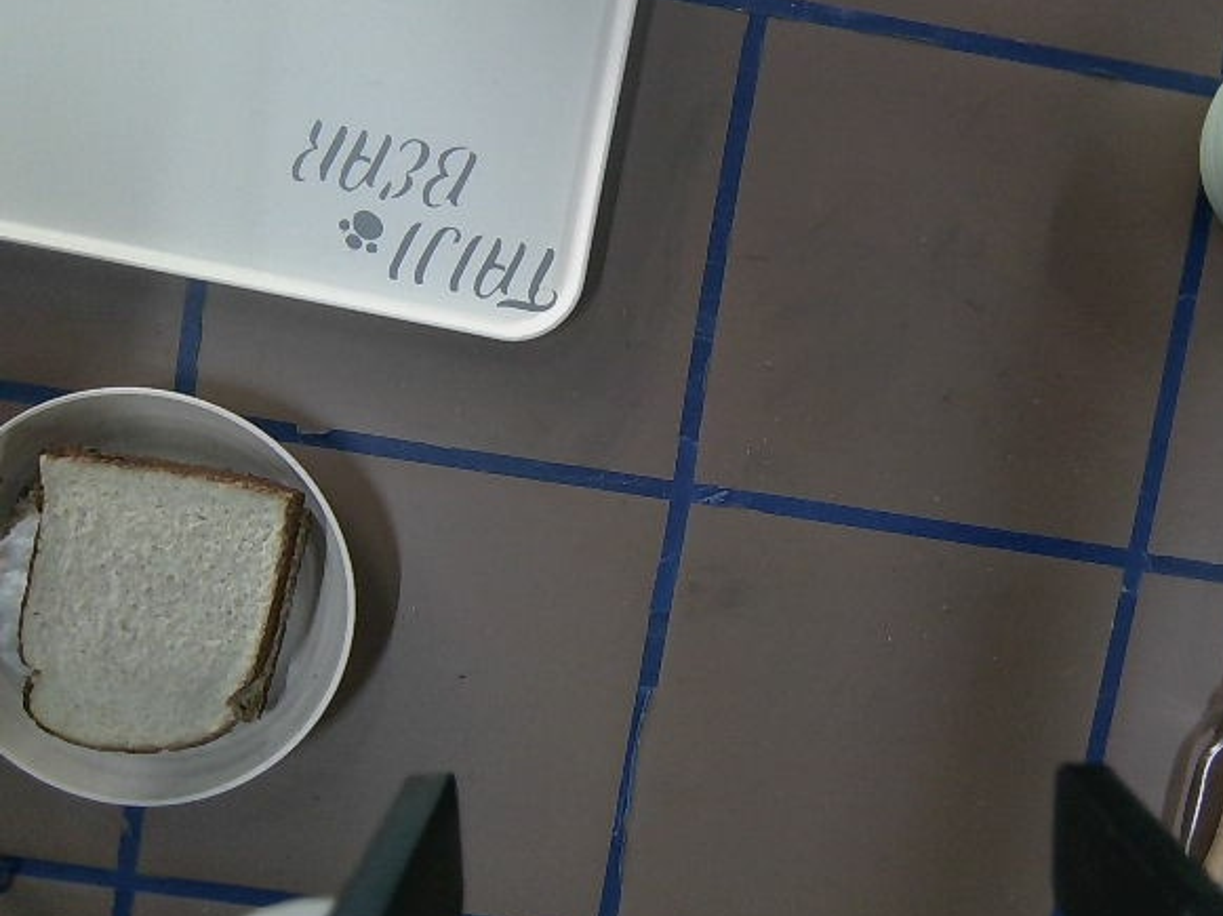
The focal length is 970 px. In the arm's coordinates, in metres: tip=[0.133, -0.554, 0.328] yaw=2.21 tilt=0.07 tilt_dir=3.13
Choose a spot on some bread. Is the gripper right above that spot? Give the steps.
Bread: pixel (161, 573)
Going straight down, the gripper lands at: (675, 531)
Offset right in the image ≈ -0.237 m
Offset up in the image ≈ -0.009 m
Image right, in the arm's axes = (cos(yaw), sin(yaw)) = (cos(2.21), sin(2.21)) = (-0.597, 0.803)
Image up, in the arm's axes = (-sin(yaw), cos(yaw)) = (-0.803, -0.597)
Move = offset right × image right + offset up × image up = -0.237 × (-0.597, 0.803) + (-0.009) × (-0.803, -0.597) = (0.149, -0.185) m
New position = tip + move = (0.133, -0.554) + (0.149, -0.185) = (0.282, -0.739) m
Distance to move = √(0.149² + (-0.185)²) = 0.238 m
Lined up (within 0.02 m)? 0.238 ≥ 0.02, so no
